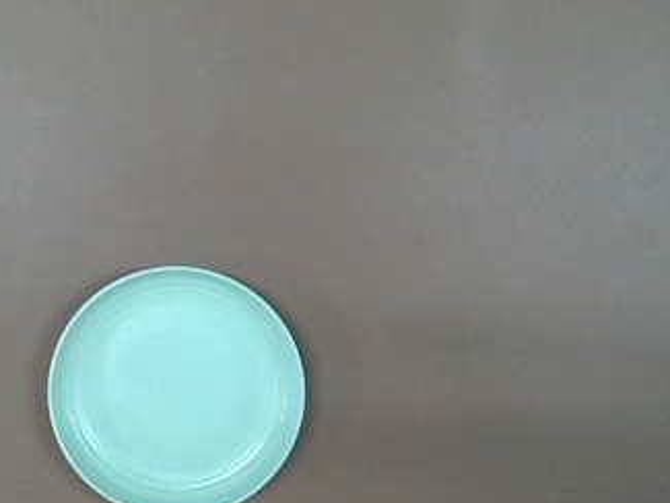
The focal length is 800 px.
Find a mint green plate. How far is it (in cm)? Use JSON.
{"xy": [176, 367], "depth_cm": 63.9}
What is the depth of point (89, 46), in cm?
61.6
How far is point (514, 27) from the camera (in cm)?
62.9
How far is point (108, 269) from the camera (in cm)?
63.4
